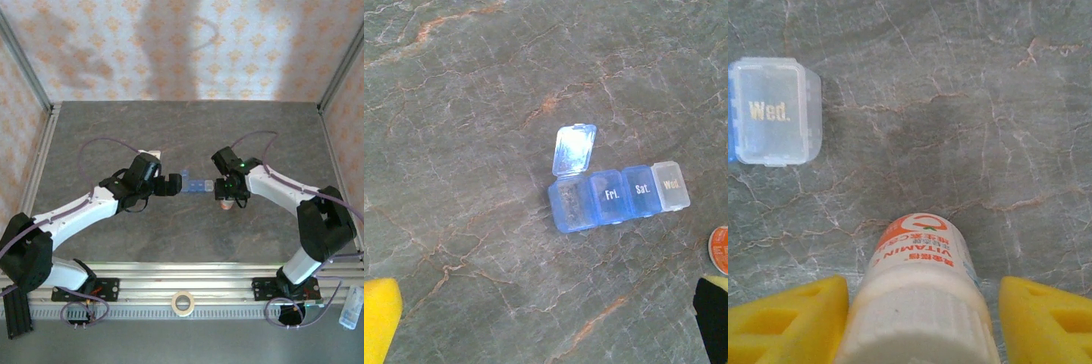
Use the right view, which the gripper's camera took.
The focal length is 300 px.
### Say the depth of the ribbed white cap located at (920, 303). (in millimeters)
70 mm or so.

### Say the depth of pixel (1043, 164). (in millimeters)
134 mm or so.

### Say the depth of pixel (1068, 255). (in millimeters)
141 mm or so.

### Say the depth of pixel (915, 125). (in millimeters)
135 mm or so.

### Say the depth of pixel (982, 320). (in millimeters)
76 mm or so.

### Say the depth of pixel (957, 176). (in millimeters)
137 mm or so.

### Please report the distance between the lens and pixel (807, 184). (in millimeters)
142 mm.

